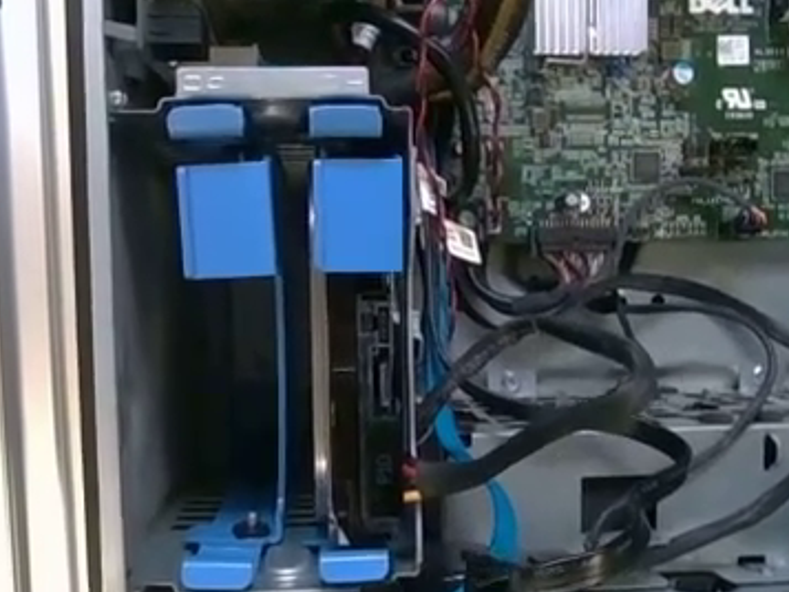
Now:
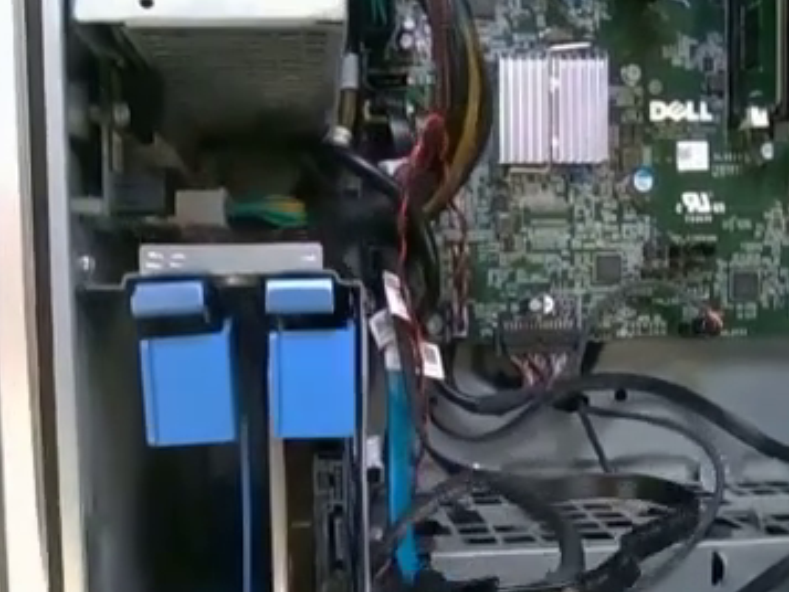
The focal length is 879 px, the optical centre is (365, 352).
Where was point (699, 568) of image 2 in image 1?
[750, 452]
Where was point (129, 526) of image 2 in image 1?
[157, 398]
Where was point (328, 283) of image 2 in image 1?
[375, 108]
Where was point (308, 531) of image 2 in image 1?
[351, 376]
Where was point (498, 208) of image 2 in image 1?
[533, 102]
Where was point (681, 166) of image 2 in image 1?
[722, 61]
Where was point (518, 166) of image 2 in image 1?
[554, 57]
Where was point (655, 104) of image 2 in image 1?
out of view
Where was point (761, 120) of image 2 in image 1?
out of view
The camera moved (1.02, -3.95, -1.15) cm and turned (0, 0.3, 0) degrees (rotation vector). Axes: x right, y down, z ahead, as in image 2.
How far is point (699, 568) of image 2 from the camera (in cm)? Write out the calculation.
Same point in image 1: (750, 452)
Lens distortion: small
With the camera's turn undone = (750, 452) rotated by (0, -0.3, 0) degrees = (745, 452)
Parallax in y = 452 - 568 = -116 px
Pixels from centre = 452 - 352 = 100 px
Depth = (focal length * move down - pixels from centre * move ahead) / parallax = (879 * (-3.95) - 100 * (-1.15)) / (-116) = (-3472.05 - (-115)) / (-116) = -3357.05 / (-116) = 28.9 cm
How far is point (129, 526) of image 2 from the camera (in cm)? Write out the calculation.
Same point in image 1: (157, 398)
Lens distortion: small
With the camera's turn undone = (157, 398) rotated by (0, -0.3, 0) degrees = (152, 398)
Parallax in y = 398 - 526 = -128 px
Pixels from centre = 398 - 352 = 46 px
Depth = (focal length * move down - pixels from centre * move ahead) / parallax = (879 * (-3.95) - 46 * (-1.15)) / (-128) = (-3472.05 - (-52.9)) / (-128) = -3419.15 / (-128) = 26.7 cm
